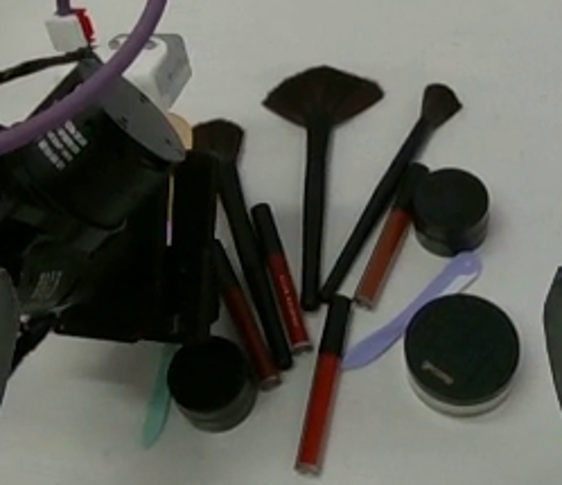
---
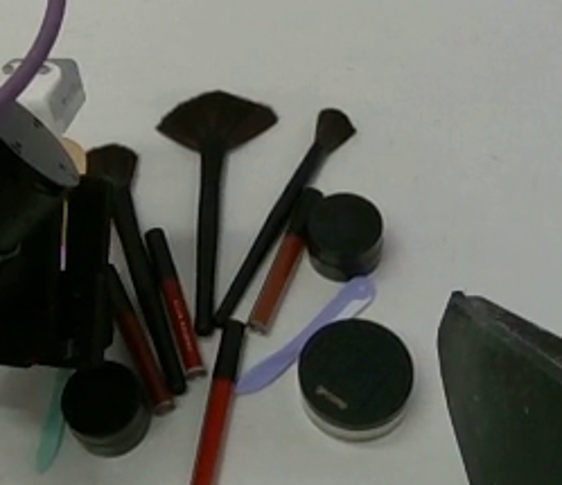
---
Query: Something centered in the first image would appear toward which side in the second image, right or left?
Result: Left
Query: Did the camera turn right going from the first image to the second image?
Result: Yes
